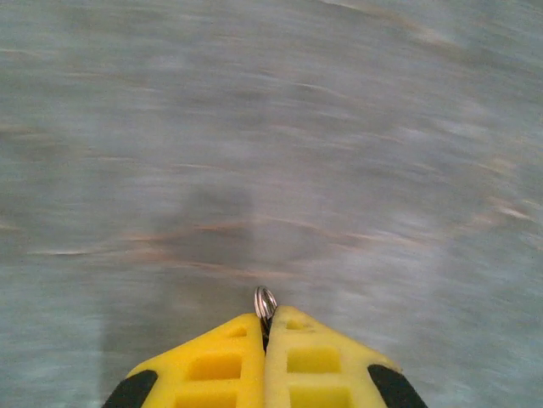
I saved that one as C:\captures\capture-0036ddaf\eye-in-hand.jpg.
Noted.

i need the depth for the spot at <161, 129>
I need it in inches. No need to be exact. Approx. 4in.
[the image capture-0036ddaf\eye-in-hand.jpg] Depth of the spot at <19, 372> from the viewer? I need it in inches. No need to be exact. Approx. 4in.
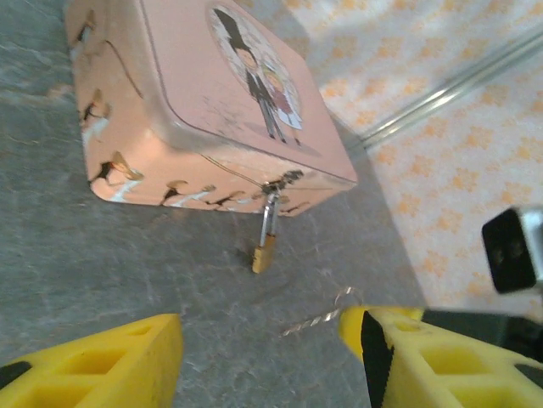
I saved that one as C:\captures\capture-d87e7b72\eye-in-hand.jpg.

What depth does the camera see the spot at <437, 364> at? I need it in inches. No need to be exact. Approx. 3in.
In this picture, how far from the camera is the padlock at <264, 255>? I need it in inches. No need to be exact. Approx. 11in.
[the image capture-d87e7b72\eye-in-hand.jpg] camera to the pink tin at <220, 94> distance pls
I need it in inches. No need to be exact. Approx. 8in.
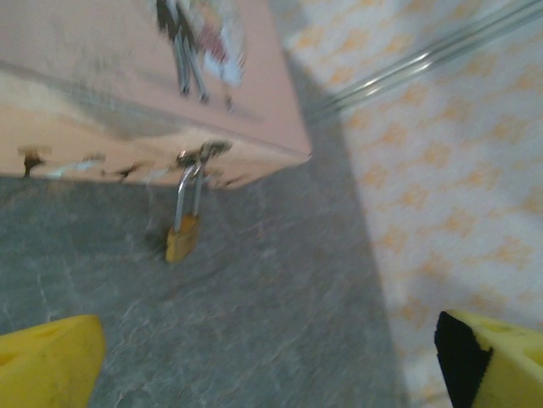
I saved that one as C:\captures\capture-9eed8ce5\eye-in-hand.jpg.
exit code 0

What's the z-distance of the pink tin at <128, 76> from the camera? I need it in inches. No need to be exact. Approx. 6in.
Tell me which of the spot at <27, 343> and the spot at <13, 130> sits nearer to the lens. The spot at <27, 343>.
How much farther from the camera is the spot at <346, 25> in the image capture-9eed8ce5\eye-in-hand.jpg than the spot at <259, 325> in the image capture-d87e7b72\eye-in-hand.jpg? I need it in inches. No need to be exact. 13in.
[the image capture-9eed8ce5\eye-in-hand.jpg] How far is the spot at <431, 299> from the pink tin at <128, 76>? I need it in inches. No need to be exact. Approx. 25in.
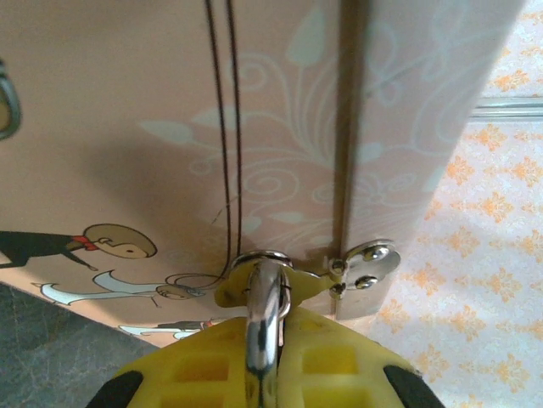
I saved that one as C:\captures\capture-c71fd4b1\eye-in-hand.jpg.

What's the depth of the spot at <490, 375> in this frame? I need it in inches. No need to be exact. Approx. 22in.
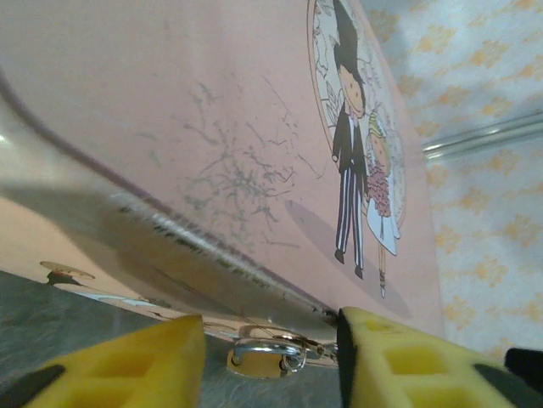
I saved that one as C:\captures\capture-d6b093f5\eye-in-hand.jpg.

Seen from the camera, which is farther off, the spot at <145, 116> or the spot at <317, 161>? The spot at <317, 161>.
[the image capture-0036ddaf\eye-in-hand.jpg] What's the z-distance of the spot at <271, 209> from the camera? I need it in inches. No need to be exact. Approx. 4in.
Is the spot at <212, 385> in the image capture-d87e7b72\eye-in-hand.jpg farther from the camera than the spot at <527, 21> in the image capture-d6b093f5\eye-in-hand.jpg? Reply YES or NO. NO.
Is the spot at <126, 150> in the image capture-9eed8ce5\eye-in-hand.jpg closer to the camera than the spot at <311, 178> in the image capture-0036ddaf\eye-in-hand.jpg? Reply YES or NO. NO.
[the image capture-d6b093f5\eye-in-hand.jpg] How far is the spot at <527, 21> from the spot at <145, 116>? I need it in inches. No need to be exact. Approx. 24in.
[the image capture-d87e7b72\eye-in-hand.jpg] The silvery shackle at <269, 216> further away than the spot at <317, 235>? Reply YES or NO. NO.
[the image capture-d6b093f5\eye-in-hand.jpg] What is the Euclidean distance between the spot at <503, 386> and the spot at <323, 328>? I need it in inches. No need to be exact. Approx. 2in.
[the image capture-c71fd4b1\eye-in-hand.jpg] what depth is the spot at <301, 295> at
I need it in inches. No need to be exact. Approx. 3in.
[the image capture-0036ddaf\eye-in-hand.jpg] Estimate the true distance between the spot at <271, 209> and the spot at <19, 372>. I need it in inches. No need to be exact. Approx. 3in.
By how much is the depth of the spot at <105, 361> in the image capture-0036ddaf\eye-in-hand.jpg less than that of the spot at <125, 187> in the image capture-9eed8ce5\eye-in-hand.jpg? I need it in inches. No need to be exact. 5in.
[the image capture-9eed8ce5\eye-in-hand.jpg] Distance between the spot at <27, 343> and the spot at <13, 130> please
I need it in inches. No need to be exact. Approx. 4in.
